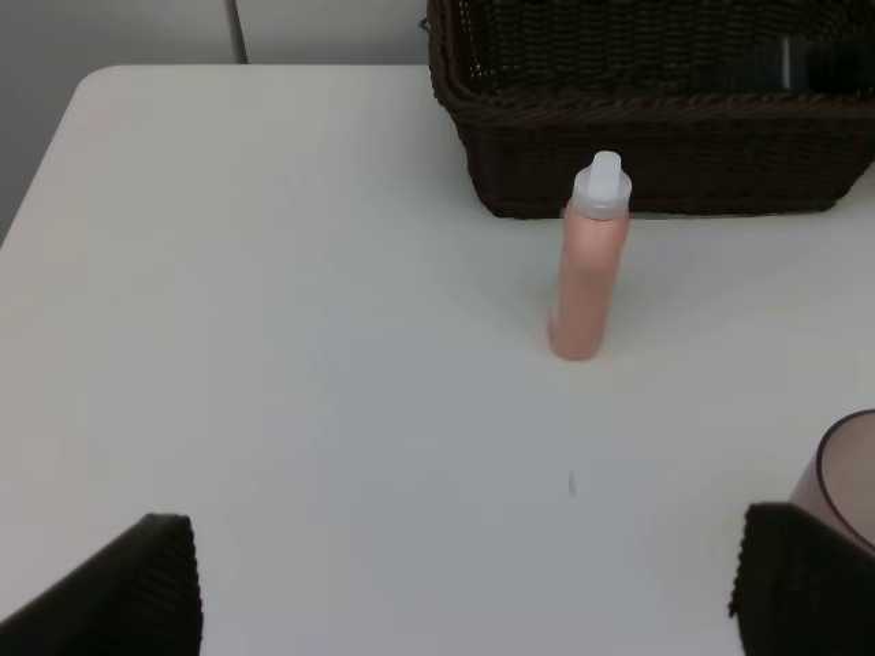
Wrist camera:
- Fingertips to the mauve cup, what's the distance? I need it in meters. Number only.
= 0.250
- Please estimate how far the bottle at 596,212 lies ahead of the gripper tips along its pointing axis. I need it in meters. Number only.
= 0.281
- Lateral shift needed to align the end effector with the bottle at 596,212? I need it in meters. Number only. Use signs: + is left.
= -0.070
